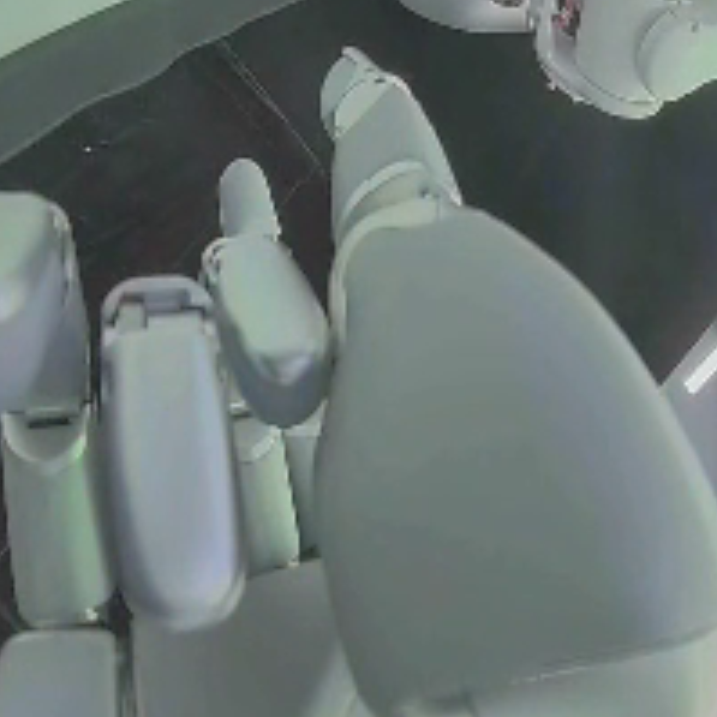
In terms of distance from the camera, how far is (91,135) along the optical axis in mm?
699

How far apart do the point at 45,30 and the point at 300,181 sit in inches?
31.48

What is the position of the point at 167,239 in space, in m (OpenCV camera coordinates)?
(-0.330, -0.157, 0.788)

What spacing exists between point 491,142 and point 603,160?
26.3 centimetres

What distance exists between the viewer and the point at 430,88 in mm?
948

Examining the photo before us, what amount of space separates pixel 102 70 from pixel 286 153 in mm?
721

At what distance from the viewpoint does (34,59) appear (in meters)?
0.19

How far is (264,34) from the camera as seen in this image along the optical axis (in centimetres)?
91.5

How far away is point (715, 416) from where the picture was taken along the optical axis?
2.17 m

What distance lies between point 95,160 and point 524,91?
0.85m

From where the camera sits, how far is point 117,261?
734mm

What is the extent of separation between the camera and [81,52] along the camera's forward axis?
0.740 ft

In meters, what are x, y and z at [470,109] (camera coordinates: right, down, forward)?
(0.240, -0.424, 0.960)

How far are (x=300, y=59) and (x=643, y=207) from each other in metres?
0.83

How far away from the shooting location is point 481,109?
0.96 metres

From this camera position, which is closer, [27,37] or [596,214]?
[27,37]

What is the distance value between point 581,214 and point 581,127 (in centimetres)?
16.7

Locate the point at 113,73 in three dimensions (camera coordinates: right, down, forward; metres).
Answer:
(-0.166, -0.146, 0.274)

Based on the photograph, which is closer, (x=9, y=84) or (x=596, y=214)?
(x=9, y=84)

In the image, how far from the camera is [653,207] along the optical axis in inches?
38.86
